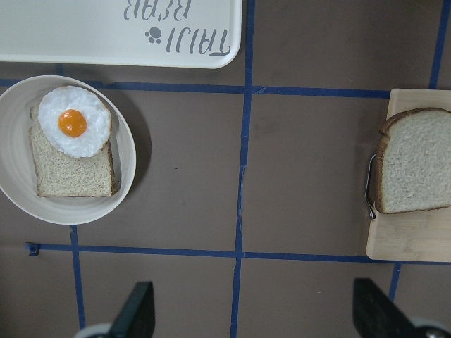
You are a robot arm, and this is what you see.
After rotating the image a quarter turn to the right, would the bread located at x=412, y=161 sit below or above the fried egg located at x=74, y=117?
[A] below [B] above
[A]
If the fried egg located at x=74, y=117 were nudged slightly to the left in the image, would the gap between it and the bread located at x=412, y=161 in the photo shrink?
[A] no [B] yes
[A]
